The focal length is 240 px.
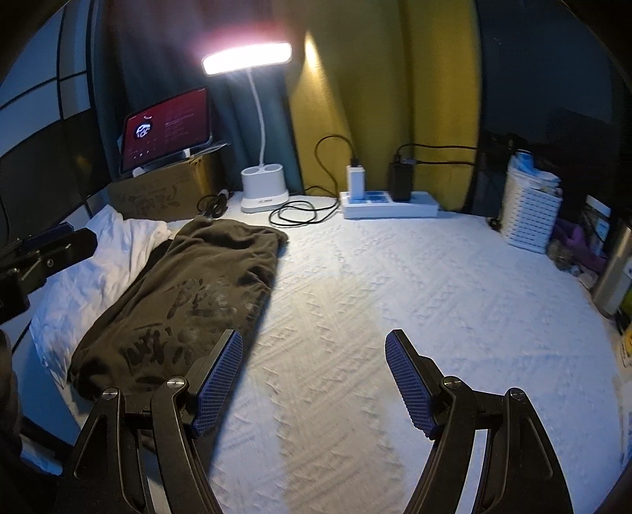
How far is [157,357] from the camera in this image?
20.2 centimetres

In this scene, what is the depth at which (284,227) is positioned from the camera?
425 millimetres

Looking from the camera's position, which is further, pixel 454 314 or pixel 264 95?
pixel 264 95

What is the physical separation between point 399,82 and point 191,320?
0.478m

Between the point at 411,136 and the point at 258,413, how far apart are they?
19.02 inches

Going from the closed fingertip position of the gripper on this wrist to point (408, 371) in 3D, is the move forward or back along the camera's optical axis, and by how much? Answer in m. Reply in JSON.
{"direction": "back", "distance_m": 0.043}

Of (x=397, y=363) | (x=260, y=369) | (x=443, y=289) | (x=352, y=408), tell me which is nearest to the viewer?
(x=397, y=363)

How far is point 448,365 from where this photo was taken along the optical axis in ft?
0.679

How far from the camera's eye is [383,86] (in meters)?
0.318

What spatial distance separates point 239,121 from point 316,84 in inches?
7.70

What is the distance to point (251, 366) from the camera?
231 millimetres

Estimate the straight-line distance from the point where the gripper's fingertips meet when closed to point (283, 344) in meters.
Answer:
0.132

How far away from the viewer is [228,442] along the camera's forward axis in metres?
0.169

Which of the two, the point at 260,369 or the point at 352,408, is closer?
the point at 352,408

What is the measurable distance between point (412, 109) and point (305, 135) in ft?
0.694

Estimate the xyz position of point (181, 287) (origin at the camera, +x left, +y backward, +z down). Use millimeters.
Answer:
(172, -283, 20)

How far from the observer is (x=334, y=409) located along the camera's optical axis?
7.57 inches

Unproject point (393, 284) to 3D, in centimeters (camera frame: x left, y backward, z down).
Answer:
(-10.0, -30.1, 1.6)

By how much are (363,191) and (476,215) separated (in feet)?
0.809

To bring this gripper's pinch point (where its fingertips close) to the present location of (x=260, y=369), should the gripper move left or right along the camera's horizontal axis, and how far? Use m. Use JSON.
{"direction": "left", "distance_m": 0.055}

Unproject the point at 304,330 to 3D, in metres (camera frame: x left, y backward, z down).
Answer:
(0.011, -0.262, 0.064)

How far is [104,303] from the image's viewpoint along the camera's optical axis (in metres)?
0.278

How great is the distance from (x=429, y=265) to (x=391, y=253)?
60mm

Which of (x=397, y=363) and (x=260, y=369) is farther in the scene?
(x=260, y=369)

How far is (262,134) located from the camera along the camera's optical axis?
43.7 cm

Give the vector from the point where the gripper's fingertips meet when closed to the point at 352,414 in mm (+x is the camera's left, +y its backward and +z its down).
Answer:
(-32, -58, 89)

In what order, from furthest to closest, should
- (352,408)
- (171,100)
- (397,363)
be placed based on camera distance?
1. (171,100)
2. (352,408)
3. (397,363)
